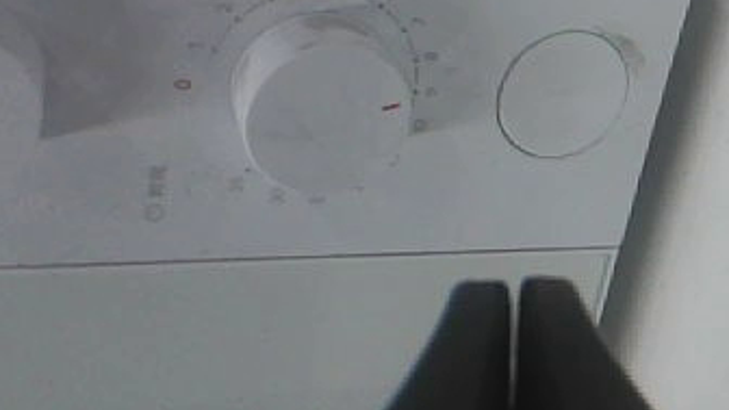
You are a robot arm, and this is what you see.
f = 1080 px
Q1. What is the distance between the camera and the round button?
A1. 11 in.

Q2. More than 1.8 in wide: is that true of the round button? Yes or no?
A2. No.

